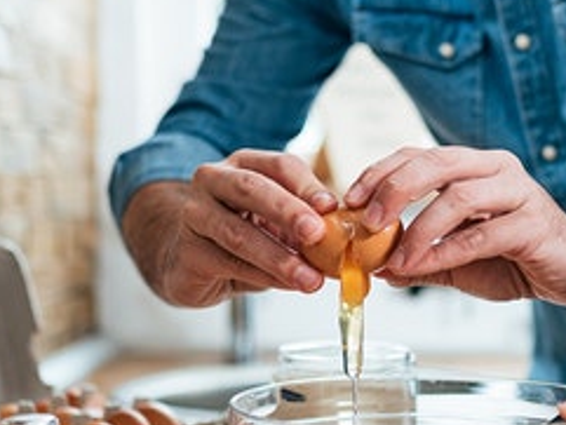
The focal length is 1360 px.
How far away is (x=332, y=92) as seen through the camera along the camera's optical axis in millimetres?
2455

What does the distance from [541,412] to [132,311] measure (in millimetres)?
1543

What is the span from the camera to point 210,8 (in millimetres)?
2617

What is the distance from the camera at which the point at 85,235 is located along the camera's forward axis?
239 cm

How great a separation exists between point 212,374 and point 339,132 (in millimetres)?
634

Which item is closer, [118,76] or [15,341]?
[15,341]

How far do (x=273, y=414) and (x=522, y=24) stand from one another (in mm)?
558

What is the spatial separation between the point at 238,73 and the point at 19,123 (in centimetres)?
45

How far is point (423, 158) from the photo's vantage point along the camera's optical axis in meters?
0.97

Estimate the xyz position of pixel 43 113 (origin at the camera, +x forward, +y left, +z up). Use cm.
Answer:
(203, 35, 15)

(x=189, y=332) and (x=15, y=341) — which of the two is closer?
(x=15, y=341)

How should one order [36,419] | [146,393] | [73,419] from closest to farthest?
[36,419] < [73,419] < [146,393]

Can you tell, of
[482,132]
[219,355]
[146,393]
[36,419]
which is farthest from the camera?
[219,355]

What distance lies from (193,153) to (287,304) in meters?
1.12

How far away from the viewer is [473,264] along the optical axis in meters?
1.18

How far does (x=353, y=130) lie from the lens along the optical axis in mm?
2423

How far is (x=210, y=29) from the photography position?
2610mm

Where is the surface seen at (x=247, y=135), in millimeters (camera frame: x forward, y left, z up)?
(1569, 40, 89)

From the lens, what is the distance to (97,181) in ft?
8.10

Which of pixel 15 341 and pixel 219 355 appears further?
pixel 219 355

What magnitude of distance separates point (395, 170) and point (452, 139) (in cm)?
56

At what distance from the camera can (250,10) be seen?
154 cm

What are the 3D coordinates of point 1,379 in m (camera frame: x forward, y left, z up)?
(1.43, 0.29, -0.18)
